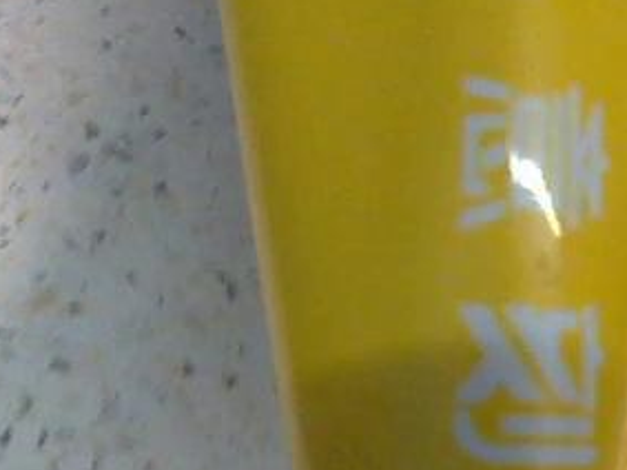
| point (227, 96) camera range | 17 centimetres |
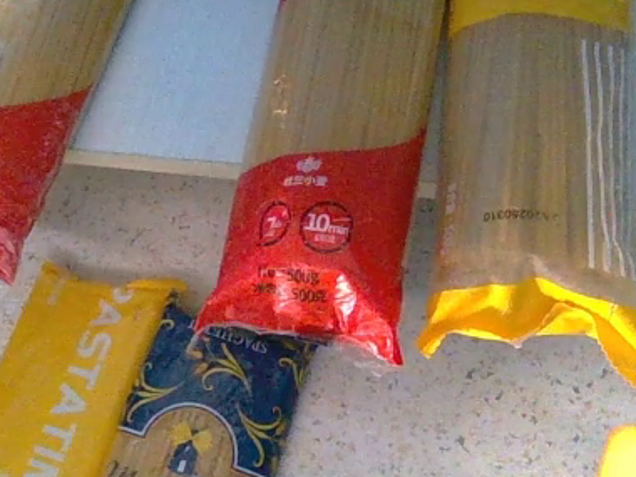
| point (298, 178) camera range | 27 centimetres |
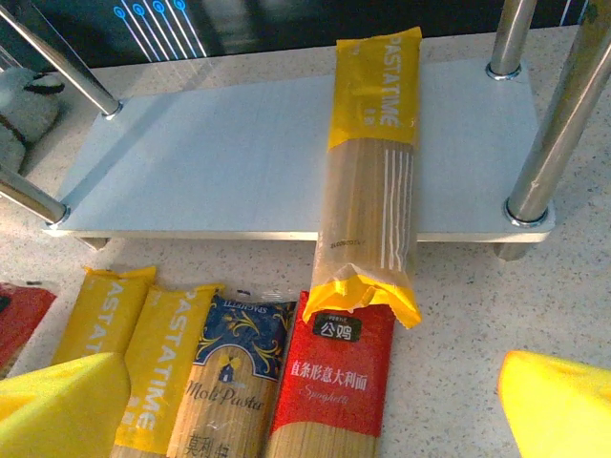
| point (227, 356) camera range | 32 centimetres |
